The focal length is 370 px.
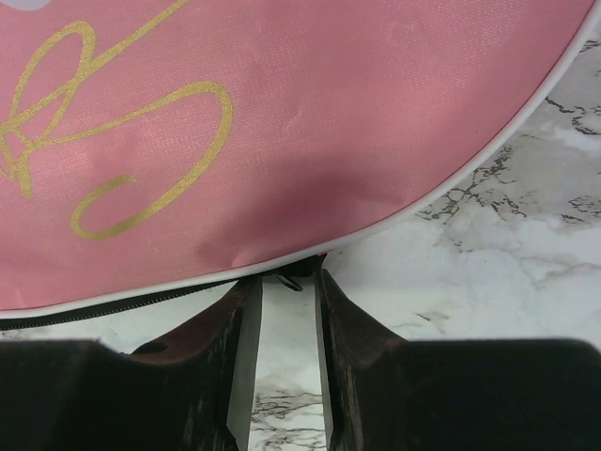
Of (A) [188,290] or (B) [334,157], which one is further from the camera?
(A) [188,290]

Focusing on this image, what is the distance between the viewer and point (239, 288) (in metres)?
0.117

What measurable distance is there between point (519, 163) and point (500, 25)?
0.175ft

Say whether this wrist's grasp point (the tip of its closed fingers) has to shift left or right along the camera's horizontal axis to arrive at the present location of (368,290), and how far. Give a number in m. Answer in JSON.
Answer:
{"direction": "right", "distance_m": 0.034}

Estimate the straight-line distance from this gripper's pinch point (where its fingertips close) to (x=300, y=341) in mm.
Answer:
38

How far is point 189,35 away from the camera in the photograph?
9.8 cm

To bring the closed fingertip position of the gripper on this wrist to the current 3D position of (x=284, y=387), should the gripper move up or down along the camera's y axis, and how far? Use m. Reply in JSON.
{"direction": "down", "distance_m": 0.059}

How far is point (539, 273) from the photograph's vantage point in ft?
0.491

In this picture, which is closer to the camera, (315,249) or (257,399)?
(315,249)

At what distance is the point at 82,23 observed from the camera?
9.9 cm

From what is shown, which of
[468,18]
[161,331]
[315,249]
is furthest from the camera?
[161,331]

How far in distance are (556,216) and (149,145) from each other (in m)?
0.147

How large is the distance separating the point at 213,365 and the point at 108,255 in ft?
0.244

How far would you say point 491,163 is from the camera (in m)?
0.131

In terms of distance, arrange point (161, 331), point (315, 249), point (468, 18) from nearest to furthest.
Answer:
point (468, 18)
point (315, 249)
point (161, 331)

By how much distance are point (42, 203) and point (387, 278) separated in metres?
0.127

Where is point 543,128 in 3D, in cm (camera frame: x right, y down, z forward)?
(8.3, -3.4, 12.5)

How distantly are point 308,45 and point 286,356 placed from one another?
13.3 cm

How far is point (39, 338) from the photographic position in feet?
0.565

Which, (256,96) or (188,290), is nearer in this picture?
(256,96)

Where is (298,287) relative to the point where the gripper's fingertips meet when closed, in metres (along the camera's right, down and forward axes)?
(0.004, 0.005, 0.007)

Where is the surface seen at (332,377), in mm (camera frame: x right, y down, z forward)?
(5, 27, 66)

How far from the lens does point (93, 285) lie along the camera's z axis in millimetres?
126

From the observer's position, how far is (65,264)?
124 mm

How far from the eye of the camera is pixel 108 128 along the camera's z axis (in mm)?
107

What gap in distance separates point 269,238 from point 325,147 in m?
0.033

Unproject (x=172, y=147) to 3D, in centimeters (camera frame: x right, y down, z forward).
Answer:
(-3.9, -2.4, 10.8)
